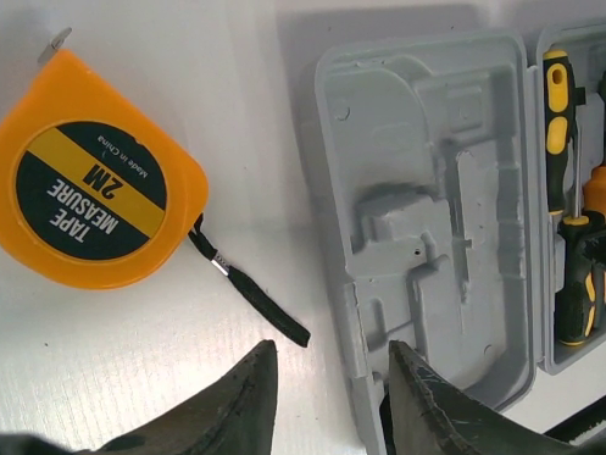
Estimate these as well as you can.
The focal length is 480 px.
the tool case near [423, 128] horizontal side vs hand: right
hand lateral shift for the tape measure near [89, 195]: 7.2 cm left
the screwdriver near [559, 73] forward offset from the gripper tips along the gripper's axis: 15.7 cm
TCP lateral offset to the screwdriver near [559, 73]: 11.5 cm right
